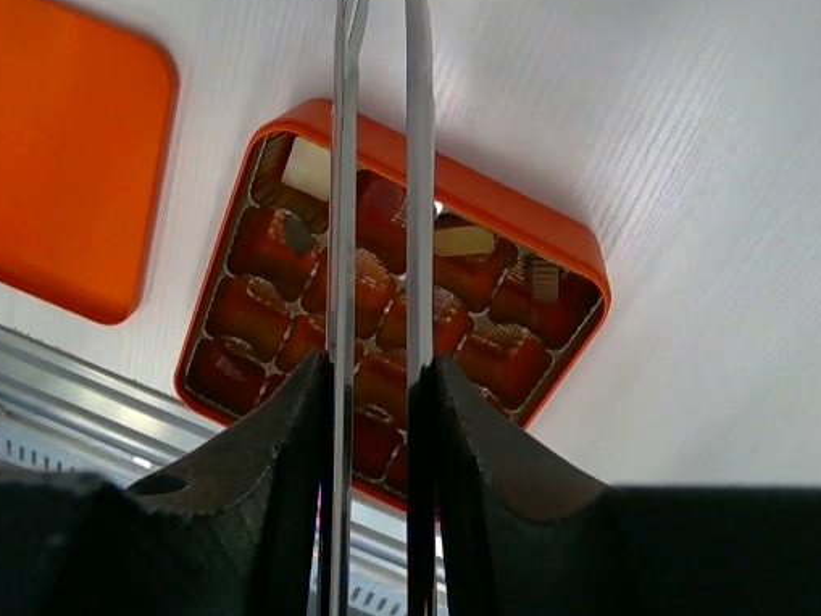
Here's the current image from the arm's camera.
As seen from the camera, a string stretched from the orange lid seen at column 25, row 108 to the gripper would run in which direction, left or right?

right

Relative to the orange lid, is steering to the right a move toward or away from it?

away from

